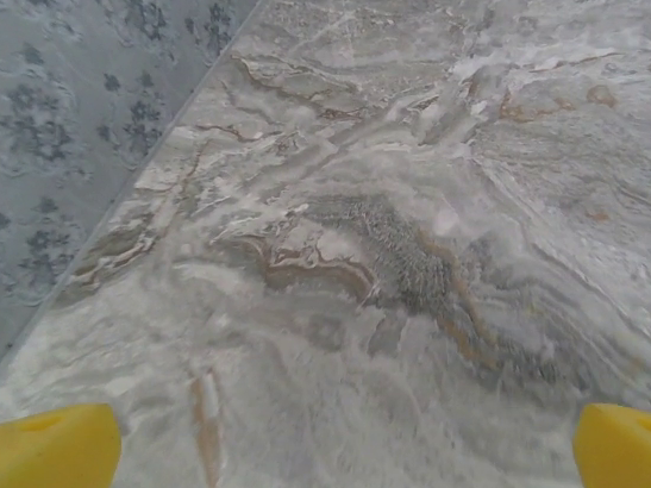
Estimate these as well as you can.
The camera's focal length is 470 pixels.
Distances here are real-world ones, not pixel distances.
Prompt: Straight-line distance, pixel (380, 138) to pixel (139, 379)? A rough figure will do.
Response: 17 centimeters

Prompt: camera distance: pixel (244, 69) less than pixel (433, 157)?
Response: no

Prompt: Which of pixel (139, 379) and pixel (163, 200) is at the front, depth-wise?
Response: pixel (139, 379)

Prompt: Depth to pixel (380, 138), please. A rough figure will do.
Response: 25 centimeters

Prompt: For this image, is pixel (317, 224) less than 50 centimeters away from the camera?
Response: yes

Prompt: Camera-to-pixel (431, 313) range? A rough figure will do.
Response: 20 centimeters

